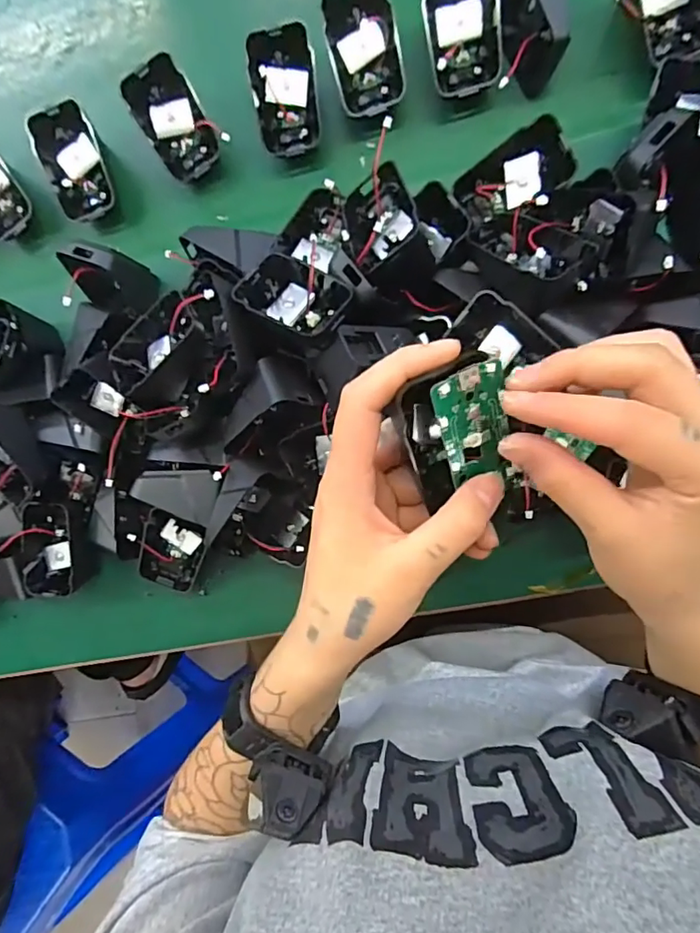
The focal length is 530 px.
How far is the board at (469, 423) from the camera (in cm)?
22.4
